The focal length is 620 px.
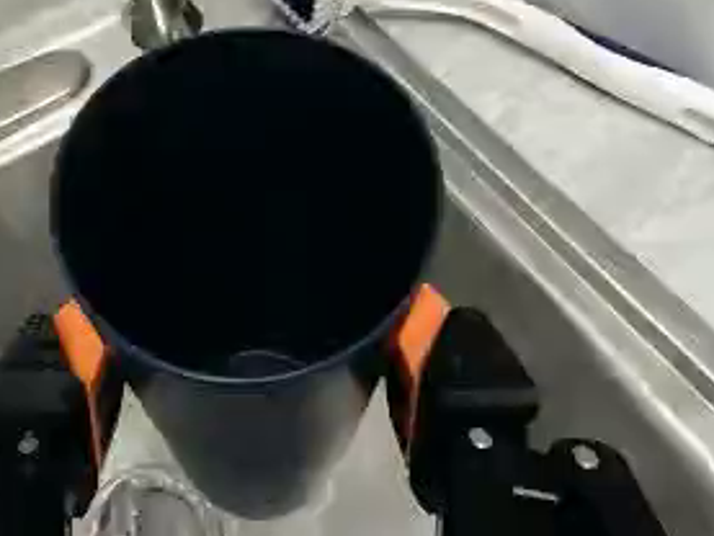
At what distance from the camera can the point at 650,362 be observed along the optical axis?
1.010ft

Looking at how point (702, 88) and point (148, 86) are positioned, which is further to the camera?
point (702, 88)

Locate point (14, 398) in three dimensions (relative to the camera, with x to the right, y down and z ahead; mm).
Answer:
(-68, 26, 119)

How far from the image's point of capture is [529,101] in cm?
37.4

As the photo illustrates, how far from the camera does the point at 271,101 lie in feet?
0.475

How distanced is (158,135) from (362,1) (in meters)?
0.293

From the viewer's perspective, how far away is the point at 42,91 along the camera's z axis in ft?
1.250

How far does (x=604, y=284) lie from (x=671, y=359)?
0.134 ft

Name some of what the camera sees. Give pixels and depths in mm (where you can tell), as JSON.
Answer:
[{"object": "cup", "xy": [279, 408]}, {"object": "white brush", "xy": [537, 21], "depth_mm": 371}]

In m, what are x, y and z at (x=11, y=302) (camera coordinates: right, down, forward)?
(-0.262, 0.028, 0.441)

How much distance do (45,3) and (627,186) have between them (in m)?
0.412

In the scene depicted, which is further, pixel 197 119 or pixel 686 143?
pixel 686 143

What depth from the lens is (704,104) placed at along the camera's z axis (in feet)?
1.128

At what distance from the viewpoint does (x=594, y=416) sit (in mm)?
339

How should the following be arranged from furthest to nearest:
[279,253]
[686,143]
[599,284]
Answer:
[686,143] → [599,284] → [279,253]

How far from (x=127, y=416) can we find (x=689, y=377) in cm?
39.0

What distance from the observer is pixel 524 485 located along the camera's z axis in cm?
13.2

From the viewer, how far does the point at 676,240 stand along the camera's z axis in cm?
33.3
